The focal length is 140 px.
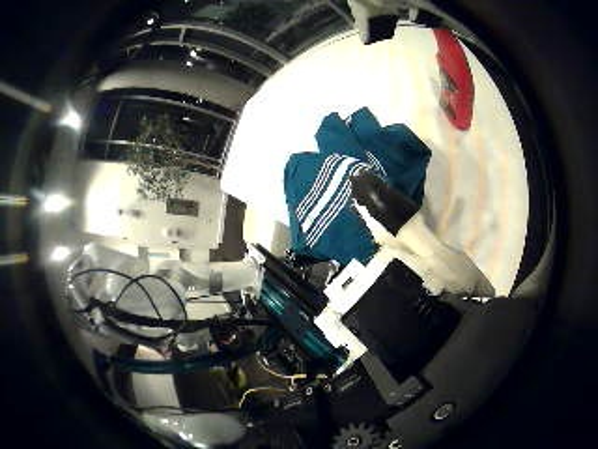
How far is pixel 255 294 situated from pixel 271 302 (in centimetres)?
9.2

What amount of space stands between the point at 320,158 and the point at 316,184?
4.6cm

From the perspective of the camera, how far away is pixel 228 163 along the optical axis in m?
1.12

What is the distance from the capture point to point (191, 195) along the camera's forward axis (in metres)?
2.58

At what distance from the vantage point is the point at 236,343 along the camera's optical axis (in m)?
0.35

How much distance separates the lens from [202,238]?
2951 millimetres

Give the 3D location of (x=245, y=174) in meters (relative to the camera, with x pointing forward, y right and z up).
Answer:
(0.771, -0.302, 0.270)

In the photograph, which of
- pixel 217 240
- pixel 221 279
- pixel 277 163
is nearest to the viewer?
pixel 221 279

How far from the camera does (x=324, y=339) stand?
256 mm

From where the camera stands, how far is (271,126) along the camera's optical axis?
2.070 feet

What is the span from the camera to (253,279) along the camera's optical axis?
0.43 m

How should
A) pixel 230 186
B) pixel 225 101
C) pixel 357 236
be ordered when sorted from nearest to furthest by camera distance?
pixel 357 236, pixel 230 186, pixel 225 101

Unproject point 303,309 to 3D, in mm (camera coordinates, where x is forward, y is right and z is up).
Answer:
(303, 15, -211)

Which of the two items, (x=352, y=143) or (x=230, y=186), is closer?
(x=352, y=143)

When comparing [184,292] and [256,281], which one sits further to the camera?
[256,281]

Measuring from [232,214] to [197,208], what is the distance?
2.757 feet

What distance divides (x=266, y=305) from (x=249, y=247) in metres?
0.21

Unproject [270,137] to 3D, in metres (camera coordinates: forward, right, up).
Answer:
(0.623, -0.135, 0.411)

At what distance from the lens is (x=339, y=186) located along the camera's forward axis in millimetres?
218

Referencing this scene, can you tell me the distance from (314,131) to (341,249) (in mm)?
383

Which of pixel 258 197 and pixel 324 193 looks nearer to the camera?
pixel 324 193

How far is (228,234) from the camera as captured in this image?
2972mm

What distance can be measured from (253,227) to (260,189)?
0.77 m
